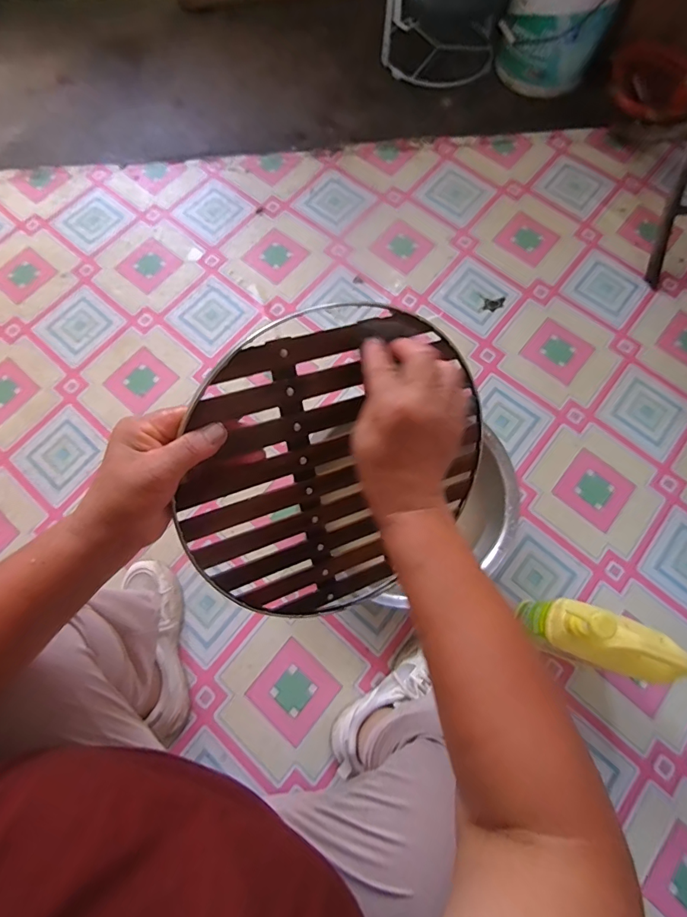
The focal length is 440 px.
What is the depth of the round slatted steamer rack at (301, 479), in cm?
38.9
